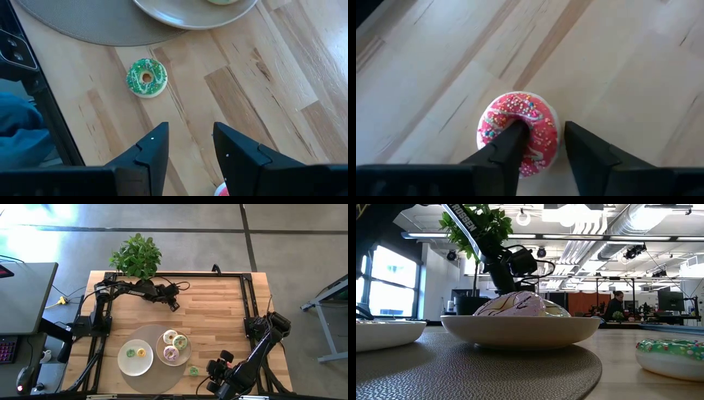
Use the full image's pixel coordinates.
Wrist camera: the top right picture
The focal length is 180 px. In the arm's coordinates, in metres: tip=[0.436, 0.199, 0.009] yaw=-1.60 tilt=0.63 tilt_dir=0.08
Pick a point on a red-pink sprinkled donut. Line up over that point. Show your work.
Red-pink sprinkled donut: pixel (542, 130)
Where the gripper would land: (547, 130)
Error right in the image ≈ -0.003 m
Error up in the image ≈ -0.002 m
Image right, in the arm's axes = (cos(yaw), sin(yaw)) = (cos(-1.60), sin(-1.60)) = (-0.029, -1.000)
Image up, in the arm's axes = (-sin(yaw), cos(yaw)) = (1.000, -0.029)
Move = error right · image right + error up · image up = -0.003 · (-0.029, -1.000) + (-0.002) · (1.000, -0.029) = (-0.002, 0.003) m
Target = tip + move = (0.436, 0.199) + (-0.002, 0.003) = (0.434, 0.202) m
Length of the move = √((-0.002)² + 0.003²) = 0.004 m
Lined up already (within 0.02 m)? 0.004 < 0.02, so yes
